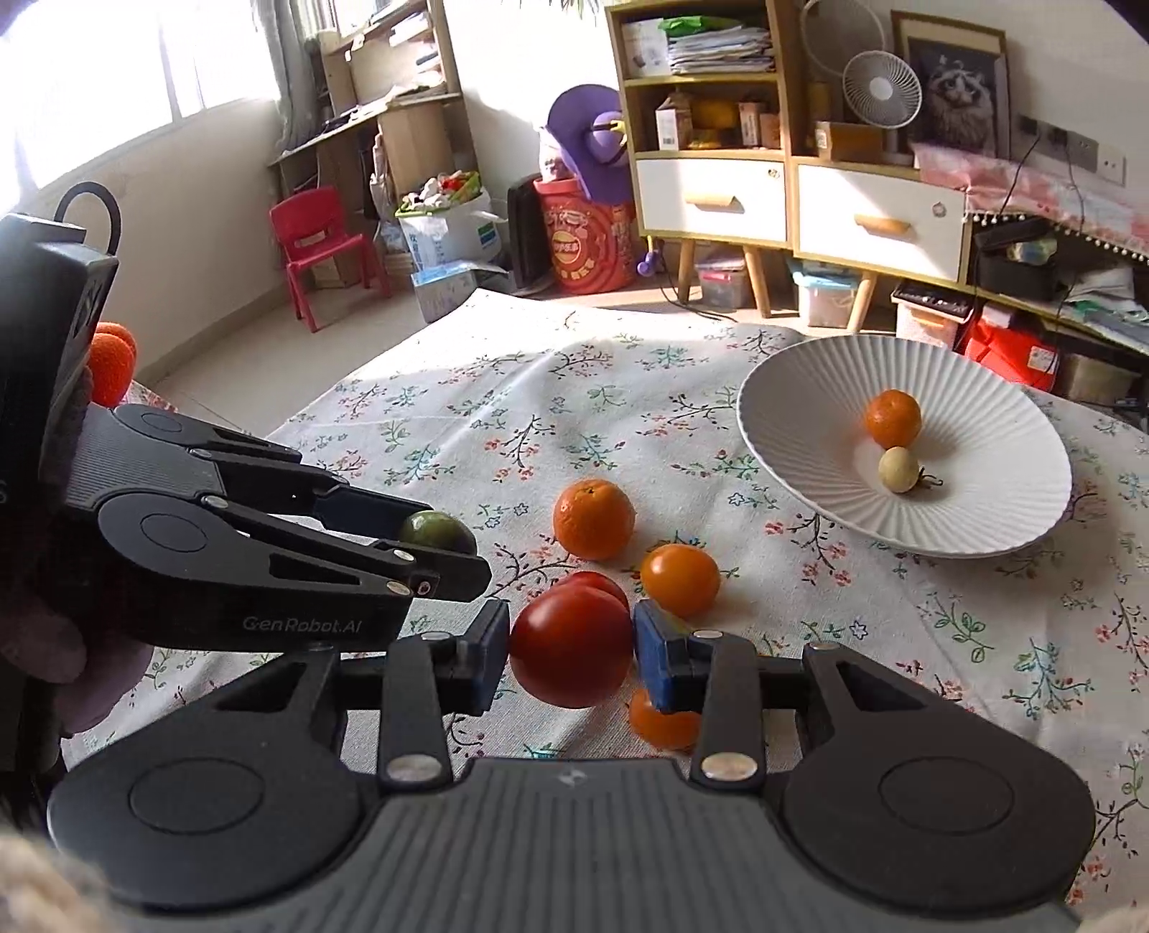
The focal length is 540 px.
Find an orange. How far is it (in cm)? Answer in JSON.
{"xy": [592, 516], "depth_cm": 26.0}
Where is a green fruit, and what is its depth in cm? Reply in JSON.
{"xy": [429, 530], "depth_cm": 19.3}
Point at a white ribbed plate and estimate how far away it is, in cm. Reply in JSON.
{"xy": [999, 458], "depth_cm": 24.6}
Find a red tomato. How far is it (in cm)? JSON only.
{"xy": [572, 643], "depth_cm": 12.4}
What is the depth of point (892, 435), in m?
0.278
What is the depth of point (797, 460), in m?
0.271
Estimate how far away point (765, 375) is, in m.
0.316
